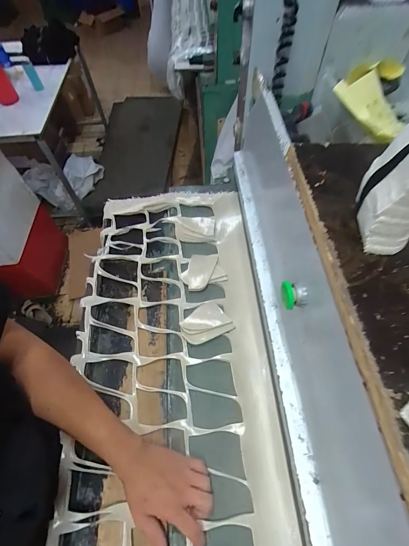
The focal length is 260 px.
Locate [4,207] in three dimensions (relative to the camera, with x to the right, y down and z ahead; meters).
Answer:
(-0.992, -0.323, 1.302)

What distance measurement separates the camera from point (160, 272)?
631 millimetres

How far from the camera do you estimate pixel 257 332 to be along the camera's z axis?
527 millimetres

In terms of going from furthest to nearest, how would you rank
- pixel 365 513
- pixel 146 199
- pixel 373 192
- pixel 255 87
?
pixel 146 199
pixel 255 87
pixel 365 513
pixel 373 192

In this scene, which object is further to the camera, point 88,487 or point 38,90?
point 38,90

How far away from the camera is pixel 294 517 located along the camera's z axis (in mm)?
393

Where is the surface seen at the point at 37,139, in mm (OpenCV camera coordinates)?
(-996, -799, 1571)

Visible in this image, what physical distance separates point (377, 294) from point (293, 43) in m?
0.532

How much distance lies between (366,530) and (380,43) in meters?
0.857

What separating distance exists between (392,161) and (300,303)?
0.182 m

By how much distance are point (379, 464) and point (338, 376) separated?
0.439 ft

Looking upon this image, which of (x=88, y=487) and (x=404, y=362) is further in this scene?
(x=88, y=487)

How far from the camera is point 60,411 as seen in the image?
14.56 inches

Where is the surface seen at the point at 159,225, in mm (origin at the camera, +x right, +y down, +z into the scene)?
(-123, -131, 723)

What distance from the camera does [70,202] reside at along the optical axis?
7.103ft

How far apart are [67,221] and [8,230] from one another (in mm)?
966

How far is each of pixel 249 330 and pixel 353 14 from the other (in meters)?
0.622

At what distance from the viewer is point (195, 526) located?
1.218 ft

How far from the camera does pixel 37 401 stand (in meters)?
0.362

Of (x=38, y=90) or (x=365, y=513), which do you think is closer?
(x=365, y=513)

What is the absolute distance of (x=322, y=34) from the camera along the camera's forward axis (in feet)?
1.633

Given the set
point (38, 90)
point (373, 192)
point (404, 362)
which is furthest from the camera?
point (38, 90)
